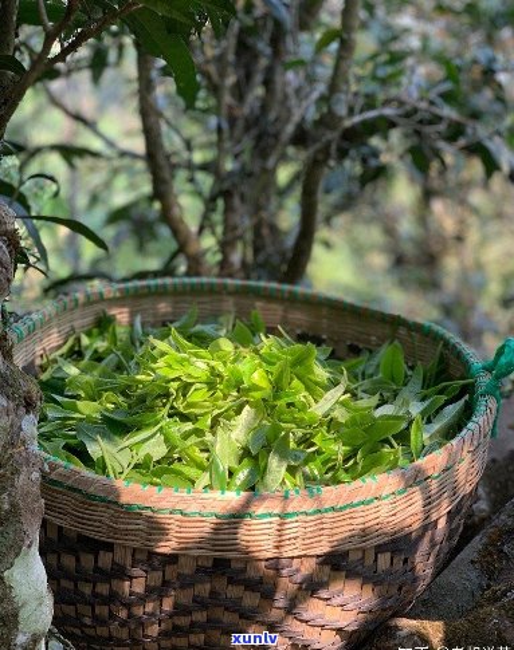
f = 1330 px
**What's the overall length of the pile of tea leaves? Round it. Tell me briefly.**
Roughly 15 inches.

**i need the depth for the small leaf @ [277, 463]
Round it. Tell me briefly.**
Somewhere near 45 inches.

